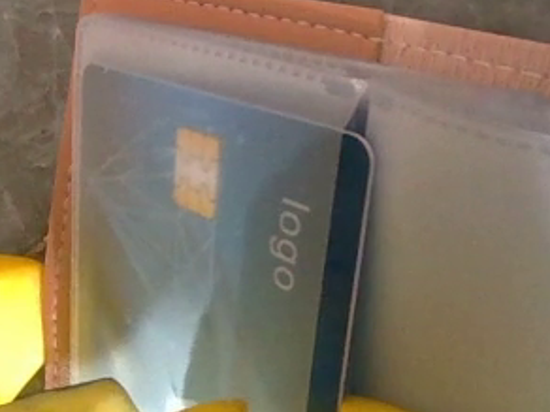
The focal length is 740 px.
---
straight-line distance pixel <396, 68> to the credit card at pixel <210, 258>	3.7 centimetres
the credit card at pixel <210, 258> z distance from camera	10.5 centimetres
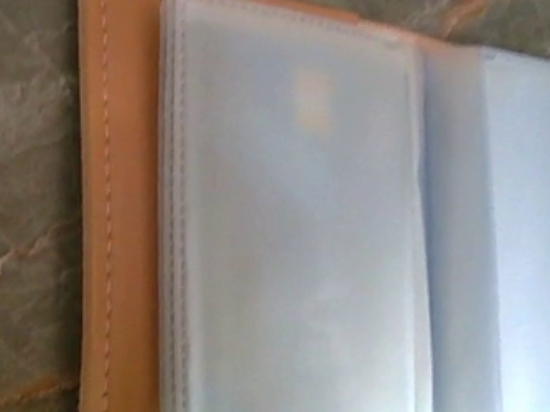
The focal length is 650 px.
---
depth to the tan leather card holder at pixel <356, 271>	12.1 centimetres
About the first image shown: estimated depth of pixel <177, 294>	11.0 centimetres
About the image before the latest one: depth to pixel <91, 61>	11.5 centimetres
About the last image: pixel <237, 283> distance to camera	10.5 centimetres
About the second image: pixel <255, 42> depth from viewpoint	11.0 centimetres
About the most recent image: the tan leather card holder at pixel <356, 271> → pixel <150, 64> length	5.2 centimetres
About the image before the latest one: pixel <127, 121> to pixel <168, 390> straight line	4.1 centimetres
